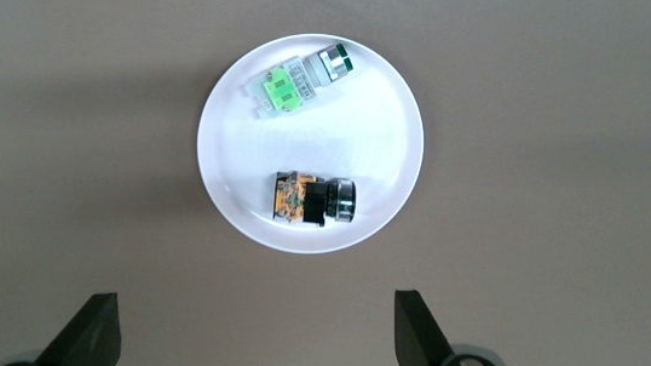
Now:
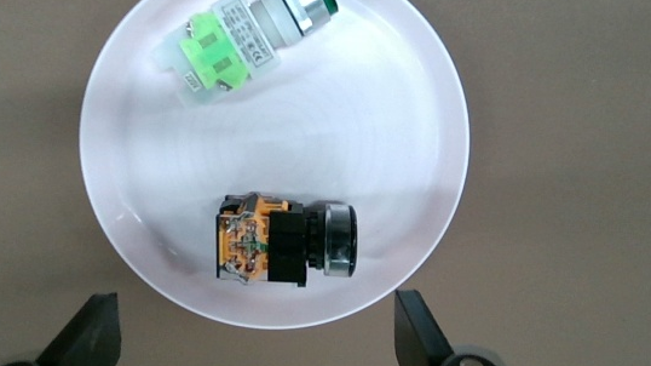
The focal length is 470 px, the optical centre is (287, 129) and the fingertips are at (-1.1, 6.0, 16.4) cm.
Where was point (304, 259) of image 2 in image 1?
[324, 211]
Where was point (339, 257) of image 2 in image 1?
[345, 211]
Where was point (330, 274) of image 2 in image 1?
[339, 220]
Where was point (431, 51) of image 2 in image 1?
[404, 95]
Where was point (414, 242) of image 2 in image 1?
[387, 205]
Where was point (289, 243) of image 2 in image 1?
[316, 201]
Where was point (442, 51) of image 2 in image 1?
[410, 95]
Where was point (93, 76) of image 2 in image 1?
[209, 99]
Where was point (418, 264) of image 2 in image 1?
[389, 219]
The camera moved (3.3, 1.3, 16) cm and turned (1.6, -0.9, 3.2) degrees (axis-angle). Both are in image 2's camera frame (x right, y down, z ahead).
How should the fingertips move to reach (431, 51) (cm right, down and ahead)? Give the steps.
In image 1: (404, 95)
Lens distortion: small
Corrected for the turn = (404, 95) rotated by (-1.6, 0.9, -3.2) degrees = (410, 101)
Shift in y = 101 - 51 = 50 px
Pixels from centre = 101 - 129 = -28 px
Depth = (focal length * move down - pixels from centre * move ahead) / shift = (470 * 1.3 - (-28) * 16) / 50 = (611 - (-448)) / 50 = 1059 / 50 = 21.2 cm
Right of the camera = (x - centre x) * depth / focal length = (431 - 287) * 21.2 / 470 = 6.5 cm
Down from the camera = (y - centre y) * depth / focal length = (51 - 129) * 21.2 / 470 = -3.5 cm
Offset = (right, down, depth) - fingertips = (6.5, -3.5, 21.2) - (-1.1, 6.0, 16.4) = (7.6, -9.5, 4.8) cm
If I closed now, would that point be between the fingertips? no
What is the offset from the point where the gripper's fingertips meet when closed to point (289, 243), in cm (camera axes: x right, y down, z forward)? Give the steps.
In image 1: (316, 201)
Lens distortion: small
Corrected for the turn = (316, 201) rotated by (-1.6, 0.9, -3.2) degrees = (328, 213)
Shift in x = 328 - 289 = 39 px
Pixels from centre = 328 - 287 = 41 px
Depth = (focal length * move right - pixels from centre * move ahead) / shift = (470 * 3.3 - 41 * 16) / 39 = (1551 - 656) / 39 = 895 / 39 = 22.9 cm
Right of the camera = (x - centre x) * depth / focal length = (289 - 287) * 22.9 / 470 = 0.1 cm
Down from the camera = (y - centre y) * depth / focal length = (243 - 129) * 22.9 / 470 = 5.6 cm
Offset = (right, down, depth) - fingertips = (0.1, 5.6, 22.9) - (-1.1, 6.0, 16.4) = (1.2, -0.4, 6.5) cm
If I closed now, would that point be between the fingertips? no
